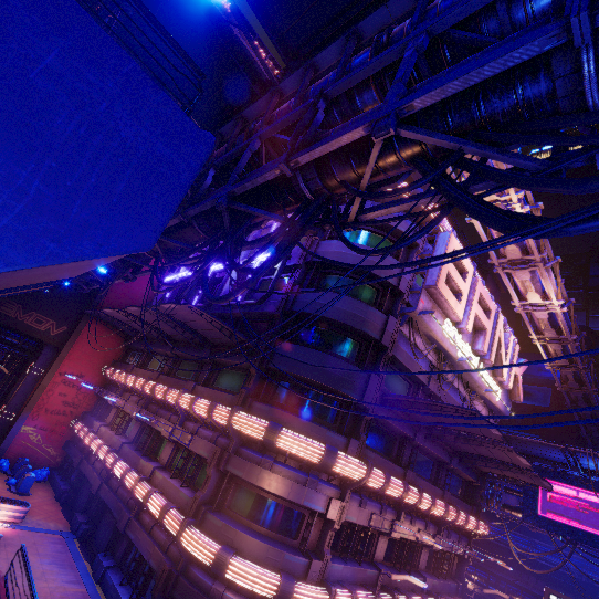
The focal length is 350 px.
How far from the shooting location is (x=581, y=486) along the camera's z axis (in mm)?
24902

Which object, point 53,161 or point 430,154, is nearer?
point 53,161

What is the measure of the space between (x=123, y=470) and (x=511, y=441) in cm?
2716

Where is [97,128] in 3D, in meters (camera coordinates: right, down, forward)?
(-3.27, -2.74, 5.77)

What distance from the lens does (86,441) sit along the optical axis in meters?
23.7

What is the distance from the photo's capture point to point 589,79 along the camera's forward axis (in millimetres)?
4699

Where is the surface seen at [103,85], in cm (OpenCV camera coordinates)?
(-321, -346, 587)

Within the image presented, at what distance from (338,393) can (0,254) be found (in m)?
13.0

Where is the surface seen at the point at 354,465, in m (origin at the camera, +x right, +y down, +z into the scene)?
(2.17, 6.68, 13.83)

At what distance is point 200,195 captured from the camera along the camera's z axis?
11.6 metres

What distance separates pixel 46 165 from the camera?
525 centimetres

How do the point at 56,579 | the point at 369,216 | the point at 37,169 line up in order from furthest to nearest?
the point at 56,579
the point at 369,216
the point at 37,169

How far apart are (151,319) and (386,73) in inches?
714

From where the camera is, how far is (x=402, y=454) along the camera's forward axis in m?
18.1

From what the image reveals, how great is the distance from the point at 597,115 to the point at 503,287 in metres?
32.5

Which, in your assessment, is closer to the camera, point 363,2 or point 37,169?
point 37,169

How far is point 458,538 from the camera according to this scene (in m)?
21.9

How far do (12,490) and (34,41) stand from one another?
26.7m

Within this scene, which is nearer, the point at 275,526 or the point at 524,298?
the point at 275,526

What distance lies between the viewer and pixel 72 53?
5583 millimetres

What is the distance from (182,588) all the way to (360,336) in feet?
40.3

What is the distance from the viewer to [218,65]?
40.3 ft

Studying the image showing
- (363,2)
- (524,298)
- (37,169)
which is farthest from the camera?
(524,298)
